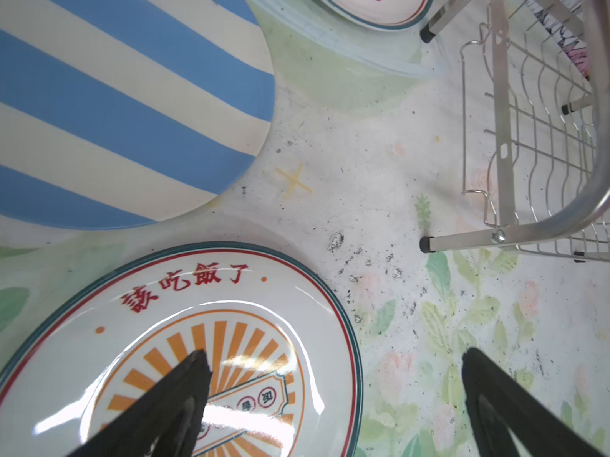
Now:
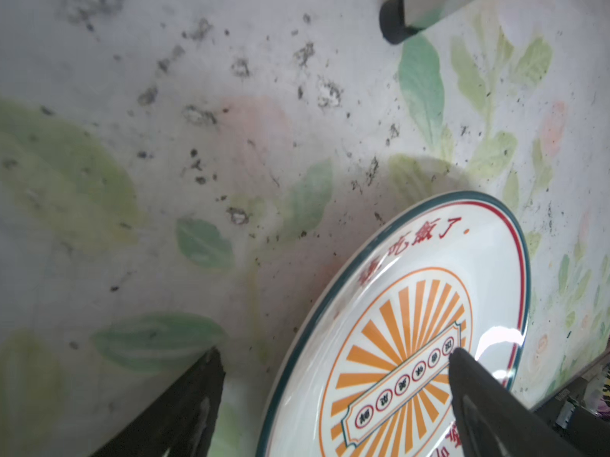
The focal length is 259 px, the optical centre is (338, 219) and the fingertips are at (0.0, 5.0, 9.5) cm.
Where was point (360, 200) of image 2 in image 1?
[406, 322]
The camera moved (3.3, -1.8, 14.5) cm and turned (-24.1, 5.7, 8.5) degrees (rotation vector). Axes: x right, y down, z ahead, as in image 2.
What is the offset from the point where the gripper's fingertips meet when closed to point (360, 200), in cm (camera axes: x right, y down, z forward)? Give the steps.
In image 1: (406, 322)
Lens distortion: small, but non-square pixels can throw off triangulation
Depth ≈ 12.0 cm
Right of the camera = (x - centre x) × depth / focal length = (360 - 338) × 12.0 / 259 = 1.0 cm
Down from the camera = (y - centre y) × depth / focal length = (200 - 219) × 12.0 / 259 = -0.9 cm
From the fingertips = (right, down, depth) - fingertips = (1.0, -0.9, 12.0) - (0.0, 5.0, 9.5) = (1.0, -5.9, 2.5) cm
Between the fingers? no
